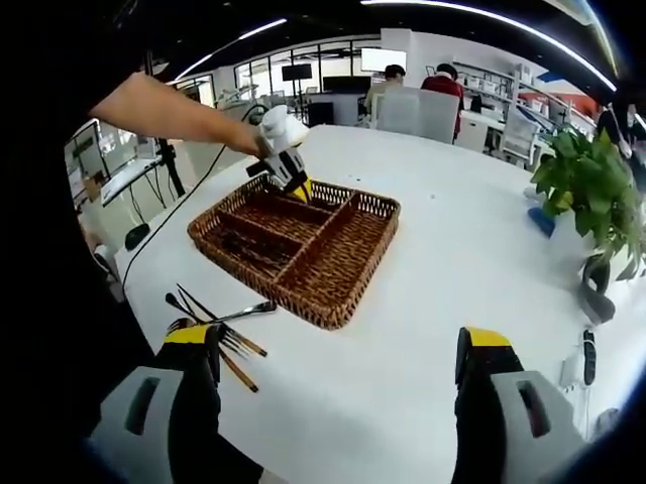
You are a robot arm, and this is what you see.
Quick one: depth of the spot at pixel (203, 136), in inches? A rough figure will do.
12 in
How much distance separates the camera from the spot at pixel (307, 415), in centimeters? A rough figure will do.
16 cm
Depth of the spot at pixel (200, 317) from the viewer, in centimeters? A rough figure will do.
26 cm
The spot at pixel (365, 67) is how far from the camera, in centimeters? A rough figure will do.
232 cm
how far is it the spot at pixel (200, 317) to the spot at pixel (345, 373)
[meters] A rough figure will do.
0.23 m
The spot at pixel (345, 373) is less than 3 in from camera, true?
nope
